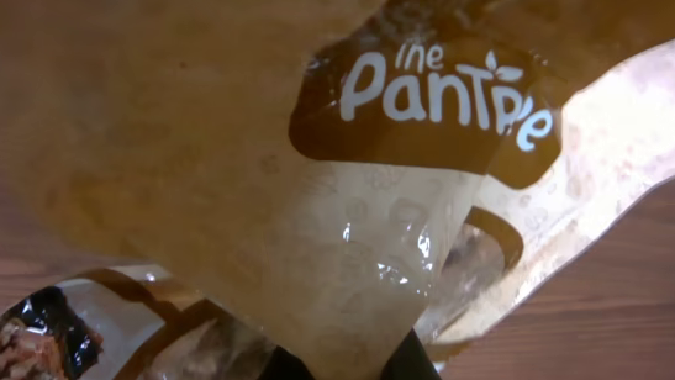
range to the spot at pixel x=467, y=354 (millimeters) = 367
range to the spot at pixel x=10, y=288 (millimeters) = 311
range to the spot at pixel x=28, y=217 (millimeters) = 290
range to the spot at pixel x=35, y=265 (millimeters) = 305
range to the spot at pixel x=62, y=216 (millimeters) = 293
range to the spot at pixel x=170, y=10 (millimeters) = 251
